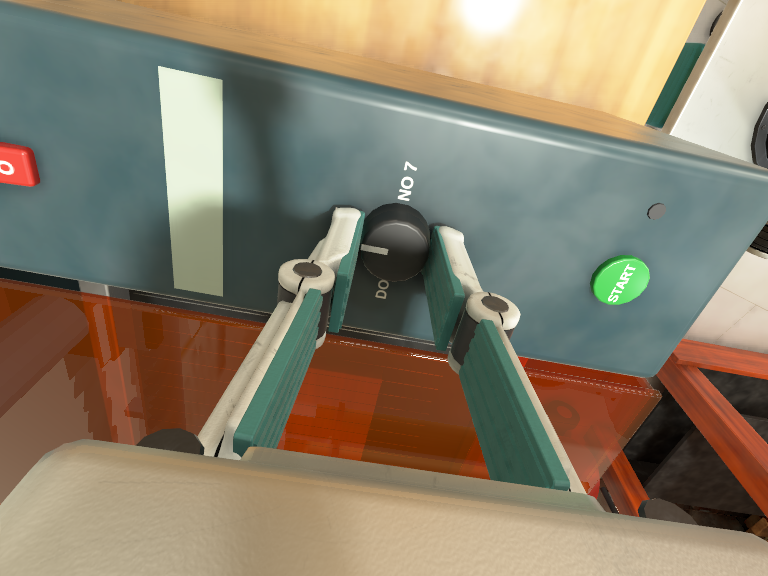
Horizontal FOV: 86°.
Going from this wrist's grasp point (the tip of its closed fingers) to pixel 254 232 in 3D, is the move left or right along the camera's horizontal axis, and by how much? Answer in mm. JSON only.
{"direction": "left", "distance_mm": 64}

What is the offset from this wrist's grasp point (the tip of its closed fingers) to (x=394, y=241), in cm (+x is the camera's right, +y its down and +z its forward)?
(0.0, -0.8, 0.0)

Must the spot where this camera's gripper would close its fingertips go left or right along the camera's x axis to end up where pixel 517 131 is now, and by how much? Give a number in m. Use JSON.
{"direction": "right", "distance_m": 0.049}

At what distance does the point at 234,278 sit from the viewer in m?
0.20

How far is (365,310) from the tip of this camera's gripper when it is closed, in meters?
0.05

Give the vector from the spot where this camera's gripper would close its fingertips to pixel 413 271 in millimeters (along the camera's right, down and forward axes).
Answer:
(9, 4, 8)

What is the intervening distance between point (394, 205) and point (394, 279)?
32 millimetres

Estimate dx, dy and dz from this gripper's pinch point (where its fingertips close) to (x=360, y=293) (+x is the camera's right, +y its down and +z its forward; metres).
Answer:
(-0.016, 0.014, 0.035)

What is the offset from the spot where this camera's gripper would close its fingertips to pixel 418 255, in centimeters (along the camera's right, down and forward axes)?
(1.0, -0.3, 0.4)

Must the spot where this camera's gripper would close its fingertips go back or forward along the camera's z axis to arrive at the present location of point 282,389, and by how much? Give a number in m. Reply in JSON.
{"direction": "back", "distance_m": 0.083}

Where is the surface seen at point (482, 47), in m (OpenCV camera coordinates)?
(0.075, -0.183, 0.315)

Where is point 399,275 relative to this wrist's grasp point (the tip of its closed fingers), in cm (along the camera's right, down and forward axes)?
(0.2, 0.6, 0.9)

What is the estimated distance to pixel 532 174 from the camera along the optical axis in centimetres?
17.5

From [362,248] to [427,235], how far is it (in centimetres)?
2.8

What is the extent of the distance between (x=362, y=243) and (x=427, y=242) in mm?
27

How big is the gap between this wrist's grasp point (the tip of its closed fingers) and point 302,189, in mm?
52

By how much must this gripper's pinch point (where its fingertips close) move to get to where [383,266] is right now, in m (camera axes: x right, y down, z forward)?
(-0.004, 0.002, 0.007)

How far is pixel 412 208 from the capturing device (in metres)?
0.18

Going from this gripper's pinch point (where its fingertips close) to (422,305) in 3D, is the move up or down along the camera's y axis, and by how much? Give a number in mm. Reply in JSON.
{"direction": "down", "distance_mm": 20}

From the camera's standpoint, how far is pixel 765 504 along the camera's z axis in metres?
1.03
